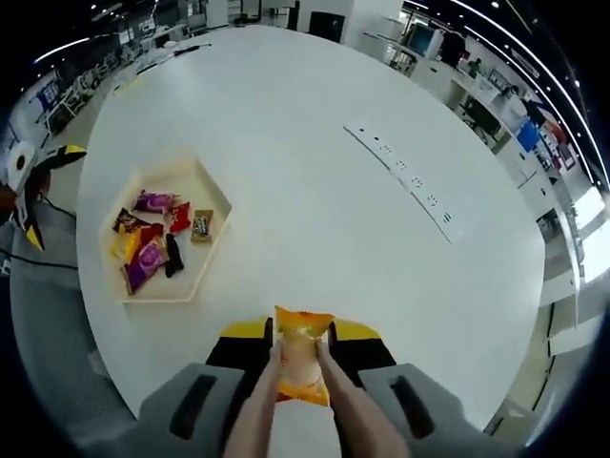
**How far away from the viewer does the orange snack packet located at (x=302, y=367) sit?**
About 0.105 m.

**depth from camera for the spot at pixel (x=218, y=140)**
The spot at pixel (x=218, y=140) sits about 0.303 m away.

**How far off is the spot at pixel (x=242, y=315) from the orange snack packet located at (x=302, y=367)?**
approx 0.119 m

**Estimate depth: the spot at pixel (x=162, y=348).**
Somewhere near 0.170 m.

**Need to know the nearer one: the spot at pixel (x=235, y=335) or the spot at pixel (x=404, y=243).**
The spot at pixel (x=235, y=335) is the nearer one.

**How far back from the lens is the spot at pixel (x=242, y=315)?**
I'd say 0.203 m.

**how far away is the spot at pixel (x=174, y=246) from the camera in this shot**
0.210 m from the camera.

